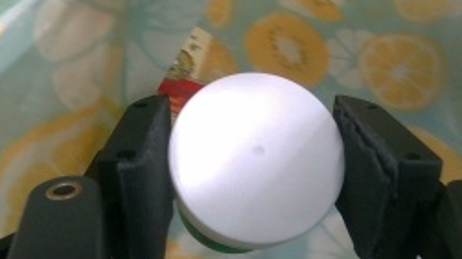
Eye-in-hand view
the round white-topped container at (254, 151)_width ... 3.8 cm.
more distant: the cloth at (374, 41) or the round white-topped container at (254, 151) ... The cloth.
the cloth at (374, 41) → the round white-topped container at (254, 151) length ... 18.1 cm.
